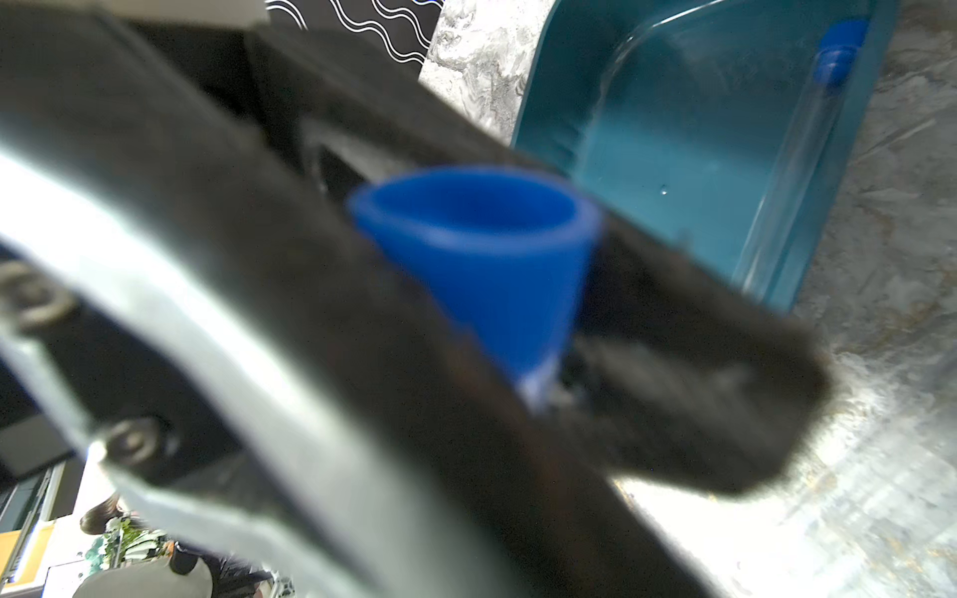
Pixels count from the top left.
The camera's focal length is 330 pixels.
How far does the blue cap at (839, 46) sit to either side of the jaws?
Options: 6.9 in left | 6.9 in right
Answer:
6.9 in right
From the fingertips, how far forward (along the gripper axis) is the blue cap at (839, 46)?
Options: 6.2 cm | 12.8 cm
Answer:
12.8 cm
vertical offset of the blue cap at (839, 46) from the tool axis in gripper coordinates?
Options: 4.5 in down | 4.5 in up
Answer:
4.5 in up
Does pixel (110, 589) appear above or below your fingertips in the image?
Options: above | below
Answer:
below
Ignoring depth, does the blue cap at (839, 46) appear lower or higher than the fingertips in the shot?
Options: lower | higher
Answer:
higher
